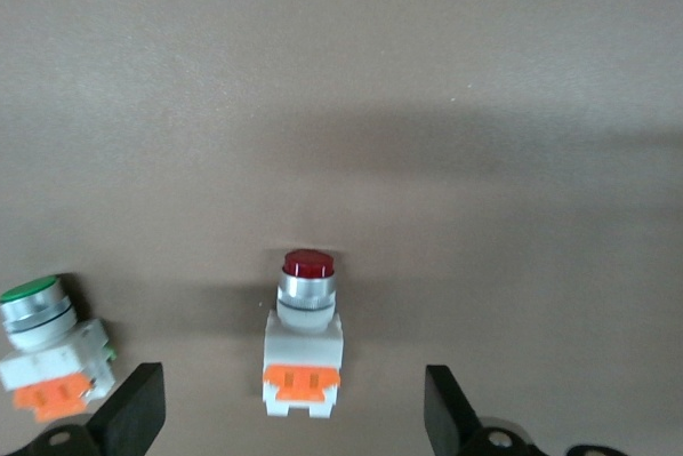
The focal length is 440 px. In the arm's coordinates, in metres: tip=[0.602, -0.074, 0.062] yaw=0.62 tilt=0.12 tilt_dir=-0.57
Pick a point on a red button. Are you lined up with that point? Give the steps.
Red button: at (304, 332)
Spot straight below the gripper: (296, 339)
Gap right in the picture ≈ 0.004 m
Gap up in the picture ≈ 0.002 m
Picture right, in the arm's axes = (cos(yaw), sin(yaw)) = (cos(0.62), sin(0.62)) = (0.814, 0.581)
Picture up, in the arm's axes = (-sin(yaw), cos(yaw)) = (-0.581, 0.814)
Move = gap right × picture right + gap up × picture up = 0.004 × (0.814, 0.581) + 0.002 × (-0.581, 0.814) = (0.002, 0.004) m
Target = tip + move = (0.602, -0.074) + (0.002, 0.004) = (0.604, -0.070) m
Length of the move = √(0.002² + 0.004²) = 0.004 m
Lined up (within 0.02 m)? 0.004 < 0.02, so yes
